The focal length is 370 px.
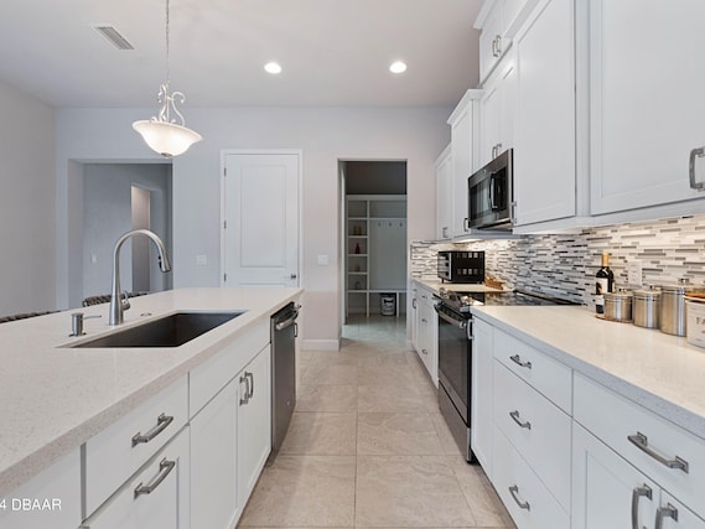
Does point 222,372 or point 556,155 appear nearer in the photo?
point 222,372

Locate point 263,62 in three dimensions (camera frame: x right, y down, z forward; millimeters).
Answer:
(-815, -1851, 3400)

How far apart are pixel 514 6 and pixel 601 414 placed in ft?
7.25

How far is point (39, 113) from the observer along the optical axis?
14.0 feet

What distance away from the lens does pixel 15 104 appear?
399 centimetres

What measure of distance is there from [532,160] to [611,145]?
1.68 feet

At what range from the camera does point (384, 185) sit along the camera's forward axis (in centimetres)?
696

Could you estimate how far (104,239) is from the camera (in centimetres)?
598

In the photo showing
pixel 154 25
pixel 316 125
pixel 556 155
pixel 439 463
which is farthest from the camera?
pixel 316 125

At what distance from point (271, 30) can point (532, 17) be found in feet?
6.58

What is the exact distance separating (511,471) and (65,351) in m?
1.60

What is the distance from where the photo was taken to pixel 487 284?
3377 millimetres

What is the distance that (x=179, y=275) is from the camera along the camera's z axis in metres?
4.53

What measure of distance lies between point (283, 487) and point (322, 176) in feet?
11.2

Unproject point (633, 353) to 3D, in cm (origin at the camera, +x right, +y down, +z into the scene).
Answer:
(77, 24, 100)

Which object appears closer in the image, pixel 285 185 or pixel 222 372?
pixel 222 372

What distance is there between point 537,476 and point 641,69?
1.33 m

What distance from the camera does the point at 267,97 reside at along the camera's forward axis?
164 inches

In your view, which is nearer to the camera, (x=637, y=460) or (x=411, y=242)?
(x=637, y=460)

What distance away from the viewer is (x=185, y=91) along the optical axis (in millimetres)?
4023

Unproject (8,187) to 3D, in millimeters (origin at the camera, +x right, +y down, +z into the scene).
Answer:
(-3617, -808, 3942)

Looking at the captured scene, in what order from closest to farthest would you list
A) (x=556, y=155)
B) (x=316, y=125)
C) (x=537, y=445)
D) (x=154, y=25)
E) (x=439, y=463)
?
(x=537, y=445) < (x=556, y=155) < (x=439, y=463) < (x=154, y=25) < (x=316, y=125)

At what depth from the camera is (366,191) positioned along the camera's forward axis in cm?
730
